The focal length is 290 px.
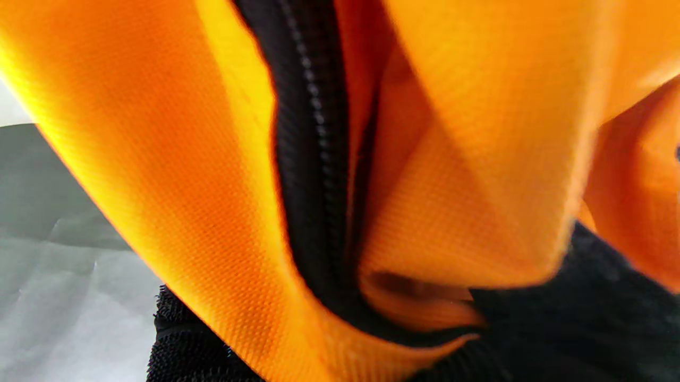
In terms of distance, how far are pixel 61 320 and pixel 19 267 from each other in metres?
0.10

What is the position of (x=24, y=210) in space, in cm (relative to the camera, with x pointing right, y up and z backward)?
(-44.9, -2.3, -41.3)

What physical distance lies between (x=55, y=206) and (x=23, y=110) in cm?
14.9

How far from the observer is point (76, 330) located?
0.46 metres

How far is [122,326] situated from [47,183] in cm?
26.1

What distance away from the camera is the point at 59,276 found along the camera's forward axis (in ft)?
1.43

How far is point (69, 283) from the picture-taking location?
0.44m

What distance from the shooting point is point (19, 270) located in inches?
16.16

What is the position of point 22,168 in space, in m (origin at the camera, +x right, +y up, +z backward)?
(-0.455, 0.038, -0.416)

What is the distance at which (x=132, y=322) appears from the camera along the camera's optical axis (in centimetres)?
50.2

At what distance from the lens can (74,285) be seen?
1.469 feet

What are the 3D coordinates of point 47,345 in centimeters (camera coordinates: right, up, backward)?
(-44.0, -23.3, -43.6)

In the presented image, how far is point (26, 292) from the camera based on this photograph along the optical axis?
416 mm

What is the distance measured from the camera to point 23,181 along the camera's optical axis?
0.41m

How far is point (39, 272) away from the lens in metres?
0.42
